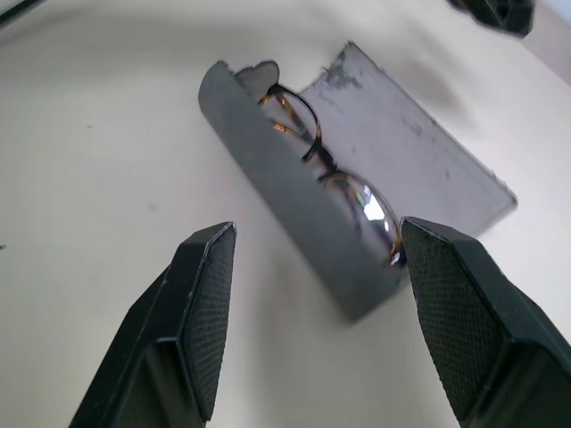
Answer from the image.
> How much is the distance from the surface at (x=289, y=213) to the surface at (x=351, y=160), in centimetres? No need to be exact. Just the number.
8
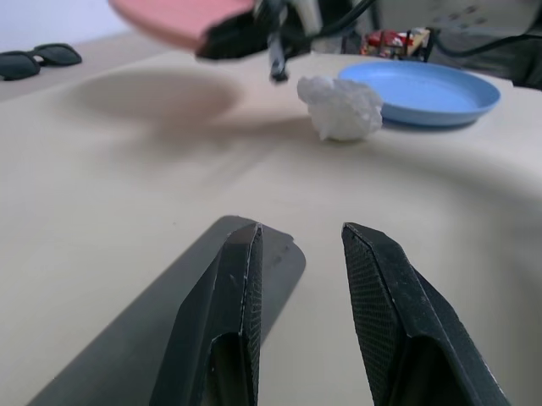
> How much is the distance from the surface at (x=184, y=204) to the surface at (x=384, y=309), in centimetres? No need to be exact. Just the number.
20
